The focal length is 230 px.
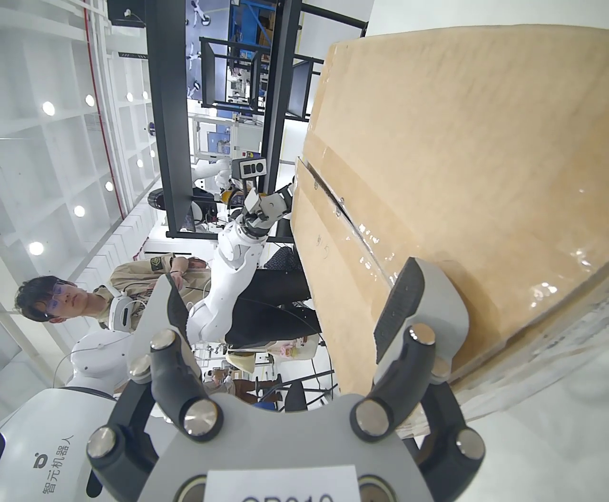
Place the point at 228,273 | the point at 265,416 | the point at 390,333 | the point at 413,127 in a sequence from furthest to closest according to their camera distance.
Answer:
the point at 228,273, the point at 413,127, the point at 390,333, the point at 265,416

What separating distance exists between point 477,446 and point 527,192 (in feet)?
0.265

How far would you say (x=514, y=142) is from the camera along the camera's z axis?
7.9 centimetres

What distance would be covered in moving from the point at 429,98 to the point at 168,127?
29.73 inches

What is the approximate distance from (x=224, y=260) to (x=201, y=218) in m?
0.979

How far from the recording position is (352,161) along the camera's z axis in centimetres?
16.7

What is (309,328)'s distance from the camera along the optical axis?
1.078 meters

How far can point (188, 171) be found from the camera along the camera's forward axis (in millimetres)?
916

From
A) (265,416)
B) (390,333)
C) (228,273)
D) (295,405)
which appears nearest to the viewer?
(265,416)

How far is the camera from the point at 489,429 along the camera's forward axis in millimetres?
218

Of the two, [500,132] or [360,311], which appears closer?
[500,132]

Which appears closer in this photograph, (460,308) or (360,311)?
(460,308)

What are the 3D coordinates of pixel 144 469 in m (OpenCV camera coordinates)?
(-0.044, 0.061, 0.061)

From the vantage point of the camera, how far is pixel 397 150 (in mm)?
124

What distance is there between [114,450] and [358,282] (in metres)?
0.138

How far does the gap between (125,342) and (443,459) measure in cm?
64.7

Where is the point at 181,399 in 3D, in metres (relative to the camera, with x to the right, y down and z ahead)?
(-0.032, 0.040, 0.061)

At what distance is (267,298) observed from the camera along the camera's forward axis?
98.6 cm

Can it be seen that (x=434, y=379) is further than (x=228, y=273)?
No

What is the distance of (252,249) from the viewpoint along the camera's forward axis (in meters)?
0.537

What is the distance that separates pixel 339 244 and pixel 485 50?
15.6 centimetres

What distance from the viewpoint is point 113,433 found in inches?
2.42

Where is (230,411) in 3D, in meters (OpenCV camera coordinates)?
(-0.018, 0.043, 0.061)
